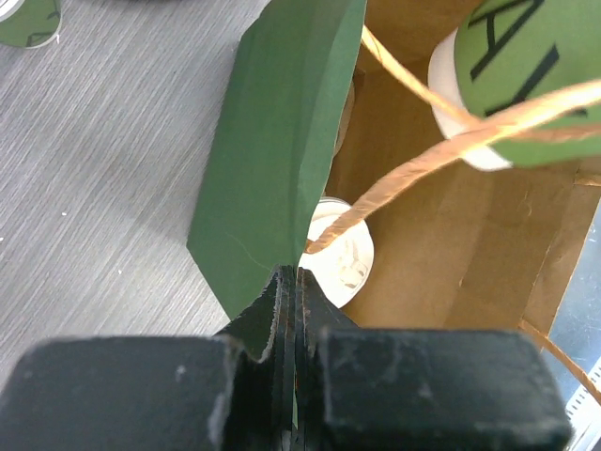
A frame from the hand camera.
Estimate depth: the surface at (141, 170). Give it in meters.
0.349m
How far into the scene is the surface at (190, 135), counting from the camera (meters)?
0.355m
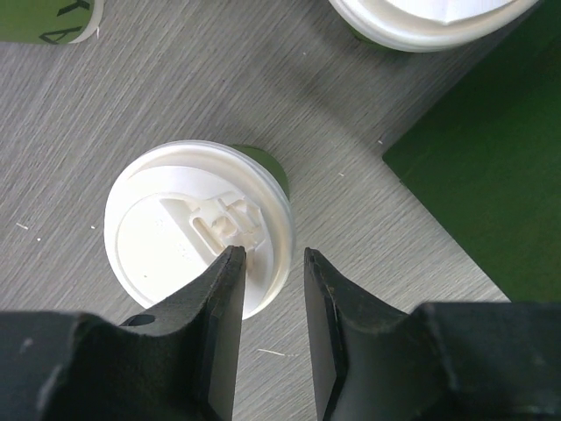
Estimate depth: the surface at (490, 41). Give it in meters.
0.211m
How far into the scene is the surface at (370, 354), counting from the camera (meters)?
0.046m
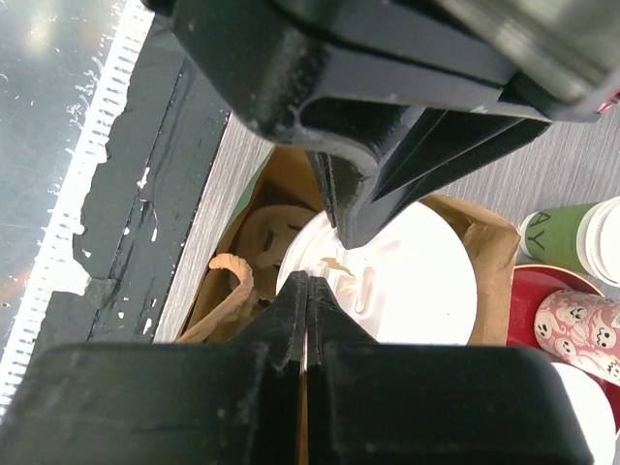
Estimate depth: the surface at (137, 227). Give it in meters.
0.386m
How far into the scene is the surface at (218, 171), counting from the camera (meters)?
0.398m
